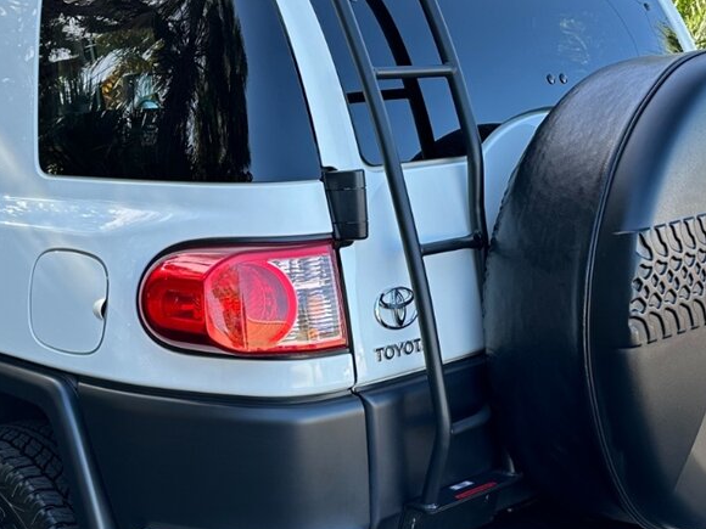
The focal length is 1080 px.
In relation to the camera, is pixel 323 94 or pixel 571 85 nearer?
pixel 323 94

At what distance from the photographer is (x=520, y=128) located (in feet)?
8.04

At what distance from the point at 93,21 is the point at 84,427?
0.83 meters

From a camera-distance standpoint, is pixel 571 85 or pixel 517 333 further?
pixel 571 85

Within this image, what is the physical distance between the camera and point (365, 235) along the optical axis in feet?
6.41

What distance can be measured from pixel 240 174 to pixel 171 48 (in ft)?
1.07

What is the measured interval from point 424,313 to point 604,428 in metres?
0.39

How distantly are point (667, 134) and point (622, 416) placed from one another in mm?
514

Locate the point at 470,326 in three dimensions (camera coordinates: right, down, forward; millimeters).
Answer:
(234, 127, 2220)

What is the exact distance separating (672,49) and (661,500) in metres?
1.54

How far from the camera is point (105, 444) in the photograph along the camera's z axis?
79.1 inches

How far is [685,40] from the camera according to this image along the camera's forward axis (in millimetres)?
3204

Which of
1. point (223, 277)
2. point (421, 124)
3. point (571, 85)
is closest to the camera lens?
point (223, 277)

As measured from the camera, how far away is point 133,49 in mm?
2126

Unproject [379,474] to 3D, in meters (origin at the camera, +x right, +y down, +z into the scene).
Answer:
(0.05, 0.39, 1.98)

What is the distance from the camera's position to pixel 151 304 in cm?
194

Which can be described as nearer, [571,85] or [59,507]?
[59,507]

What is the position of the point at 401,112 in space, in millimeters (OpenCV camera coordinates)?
(92, -302, 2203)

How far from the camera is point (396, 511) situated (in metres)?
2.03

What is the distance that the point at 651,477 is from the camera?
6.70 ft

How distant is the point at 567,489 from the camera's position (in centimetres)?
214

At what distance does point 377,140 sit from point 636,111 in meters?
0.47

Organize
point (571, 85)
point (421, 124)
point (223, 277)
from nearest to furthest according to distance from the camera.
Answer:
point (223, 277), point (421, 124), point (571, 85)
